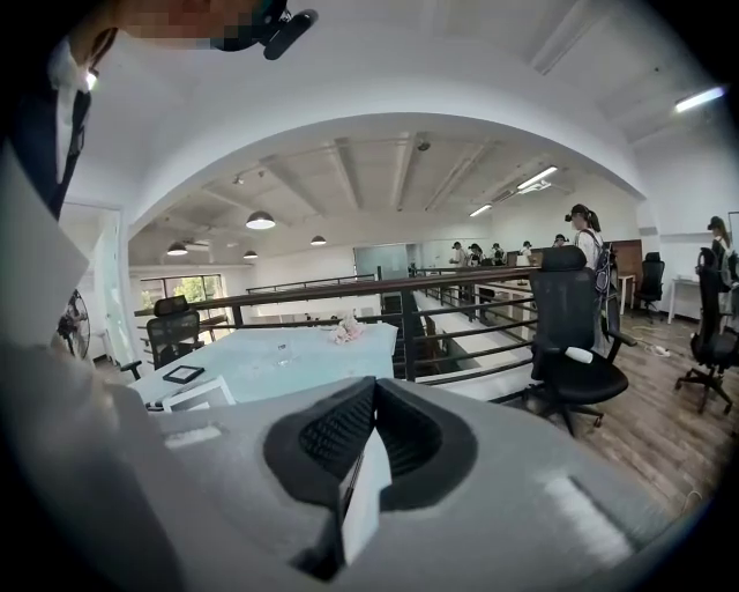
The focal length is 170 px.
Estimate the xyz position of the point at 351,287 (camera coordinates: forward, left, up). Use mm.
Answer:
(1059, 120, 24)

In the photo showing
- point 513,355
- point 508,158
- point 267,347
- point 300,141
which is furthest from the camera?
point 508,158

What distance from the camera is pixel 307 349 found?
2.316ft

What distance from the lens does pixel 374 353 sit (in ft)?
2.091

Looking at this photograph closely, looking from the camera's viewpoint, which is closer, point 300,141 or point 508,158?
point 300,141

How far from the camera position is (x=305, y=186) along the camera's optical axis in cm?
435.5

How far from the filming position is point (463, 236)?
586.6cm

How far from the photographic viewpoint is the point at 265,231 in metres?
5.611

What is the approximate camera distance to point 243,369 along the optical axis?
0.549 meters

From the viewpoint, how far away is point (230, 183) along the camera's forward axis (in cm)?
304.6

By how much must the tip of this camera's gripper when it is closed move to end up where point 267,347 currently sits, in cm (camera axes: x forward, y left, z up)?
(63.9, 49.2, -21.7)

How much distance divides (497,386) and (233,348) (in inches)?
72.26

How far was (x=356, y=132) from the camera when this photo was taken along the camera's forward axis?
1.113m

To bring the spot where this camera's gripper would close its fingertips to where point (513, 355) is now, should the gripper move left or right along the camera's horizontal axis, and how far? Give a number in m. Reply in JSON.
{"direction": "right", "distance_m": 1.569}

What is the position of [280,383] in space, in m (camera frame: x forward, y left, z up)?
(0.475, 0.286, -0.289)

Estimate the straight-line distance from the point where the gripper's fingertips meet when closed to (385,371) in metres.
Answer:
0.450

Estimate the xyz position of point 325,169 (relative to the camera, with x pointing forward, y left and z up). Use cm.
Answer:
(371.2, 113.4, 299.3)

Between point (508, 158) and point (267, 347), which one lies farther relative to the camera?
point (508, 158)

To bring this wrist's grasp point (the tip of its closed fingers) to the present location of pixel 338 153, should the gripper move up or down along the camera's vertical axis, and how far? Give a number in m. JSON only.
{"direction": "up", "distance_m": 2.983}

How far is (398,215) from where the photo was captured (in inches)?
234.04

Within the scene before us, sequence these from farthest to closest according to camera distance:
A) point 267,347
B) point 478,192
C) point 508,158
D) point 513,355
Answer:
point 478,192, point 508,158, point 513,355, point 267,347

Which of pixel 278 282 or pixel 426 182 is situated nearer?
pixel 426 182

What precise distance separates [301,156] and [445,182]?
3929 mm

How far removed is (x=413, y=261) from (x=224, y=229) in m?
6.688

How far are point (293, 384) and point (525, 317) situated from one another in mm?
2314

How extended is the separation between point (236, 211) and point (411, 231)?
5.883m

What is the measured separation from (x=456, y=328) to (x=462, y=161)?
3.923 m
